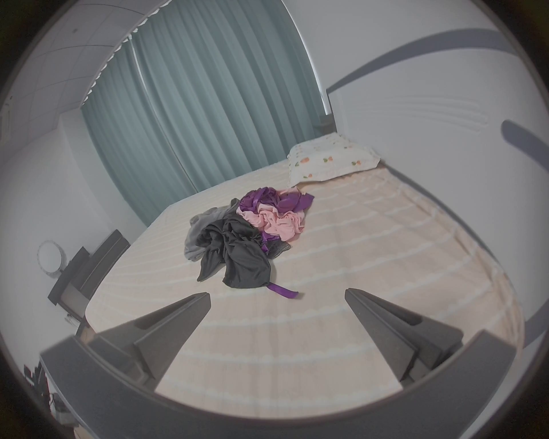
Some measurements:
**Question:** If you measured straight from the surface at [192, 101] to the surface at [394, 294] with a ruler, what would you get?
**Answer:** Between the surface at [192, 101] and the surface at [394, 294], the distance is 198 cm.

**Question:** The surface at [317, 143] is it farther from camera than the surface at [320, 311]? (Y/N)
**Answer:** Y.

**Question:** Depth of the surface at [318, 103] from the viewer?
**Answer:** Seen from the camera, the surface at [318, 103] lies at a depth of 120 cm.

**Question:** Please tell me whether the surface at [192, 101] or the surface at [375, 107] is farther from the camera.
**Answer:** In terms of distance to the camera, between the surface at [192, 101] and the surface at [375, 107] the larger belongs to the surface at [192, 101].

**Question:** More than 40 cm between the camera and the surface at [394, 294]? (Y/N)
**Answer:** N.

